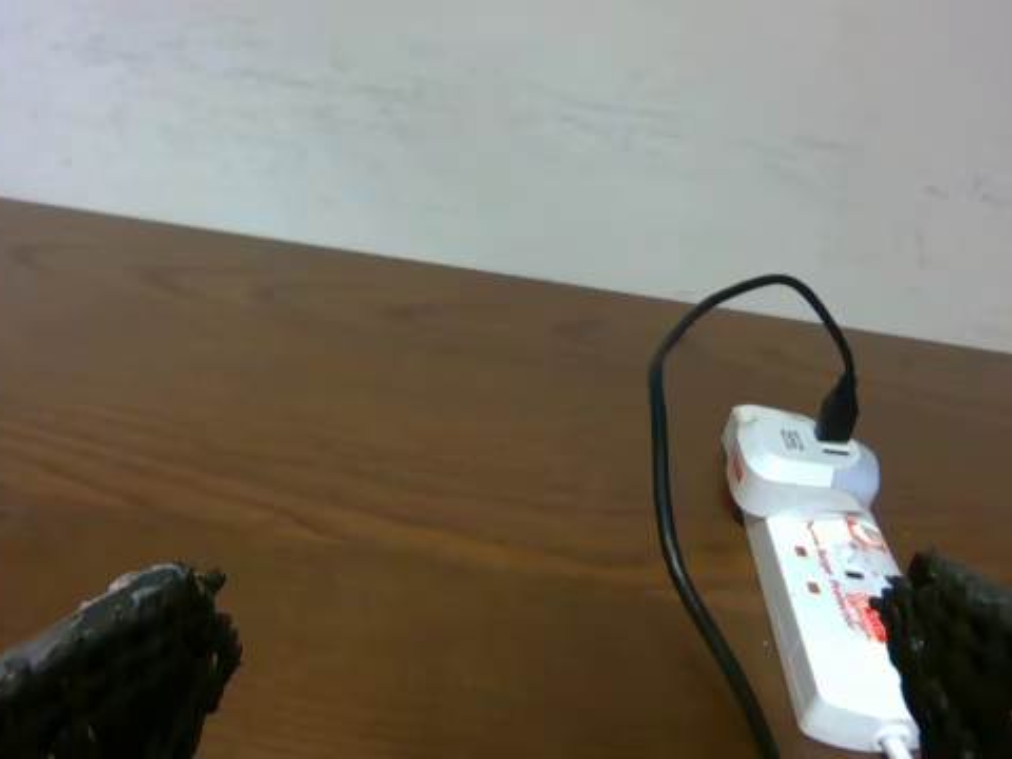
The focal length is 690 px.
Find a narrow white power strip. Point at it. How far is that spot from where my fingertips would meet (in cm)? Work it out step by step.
Where the fingertips would meet: pixel (536, 628), depth ≈ 9.5 cm
Narrow white power strip: pixel (804, 481), depth ≈ 34.1 cm
Ahead = object depth − fingertip depth = 34.1 − 9.5 = 24.6 cm
Right of the fingertips ≈ 13.3 cm
Down from the fingertips ≈ 1.8 cm
Total distance = √(ahead² + right² + down²) = √(24.6² + 13.3² + 1.8²) = 28.0 cm
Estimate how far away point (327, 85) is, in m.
0.549
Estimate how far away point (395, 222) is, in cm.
60.5
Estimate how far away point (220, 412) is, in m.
0.401
